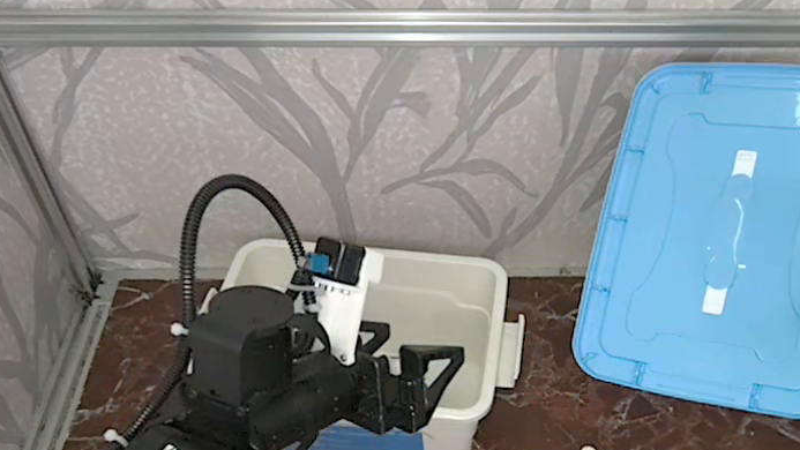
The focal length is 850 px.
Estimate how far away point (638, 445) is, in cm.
106.3
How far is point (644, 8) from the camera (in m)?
0.98
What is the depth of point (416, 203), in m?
1.20
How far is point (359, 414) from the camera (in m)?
0.67
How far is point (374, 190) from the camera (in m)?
1.19
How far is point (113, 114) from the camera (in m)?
1.08
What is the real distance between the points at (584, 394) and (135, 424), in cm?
66.3
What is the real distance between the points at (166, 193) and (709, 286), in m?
0.76
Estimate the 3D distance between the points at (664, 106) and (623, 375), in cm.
28.8
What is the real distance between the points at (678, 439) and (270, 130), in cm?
65.5
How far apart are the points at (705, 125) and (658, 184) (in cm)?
7.3
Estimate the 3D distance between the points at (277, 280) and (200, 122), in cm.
23.1
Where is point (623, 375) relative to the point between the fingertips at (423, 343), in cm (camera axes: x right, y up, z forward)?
19.2, -3.1, 7.9
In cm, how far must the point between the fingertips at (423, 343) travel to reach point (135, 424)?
25.7
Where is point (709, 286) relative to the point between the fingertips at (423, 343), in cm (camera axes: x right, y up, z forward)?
27.2, 5.5, 6.9
